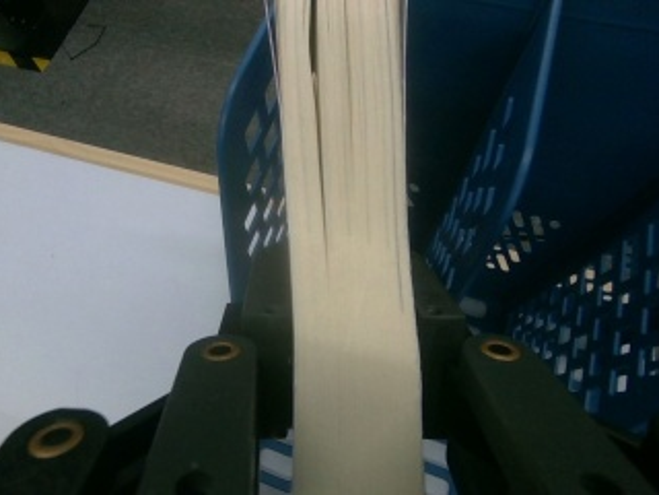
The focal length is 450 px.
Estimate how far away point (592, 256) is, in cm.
24.1
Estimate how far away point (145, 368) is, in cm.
37.2
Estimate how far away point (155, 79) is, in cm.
130.8
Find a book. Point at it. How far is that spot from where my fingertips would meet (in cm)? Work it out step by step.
Where the fingertips would meet: pixel (326, 282), depth ≈ 11.2 cm
Book: pixel (357, 413), depth ≈ 7.2 cm
Forward = object depth - fingertip depth = 7.2 - 11.2 = -4.0 cm
Right of the fingertips ≈ 0.2 cm
Down from the fingertips ≈ 1.8 cm
Straight-line distance = sqrt(forward^2 + right^2 + down^2) = sqrt((-4.0)^2 + 0.2^2 + 1.8^2) = 4.4 cm
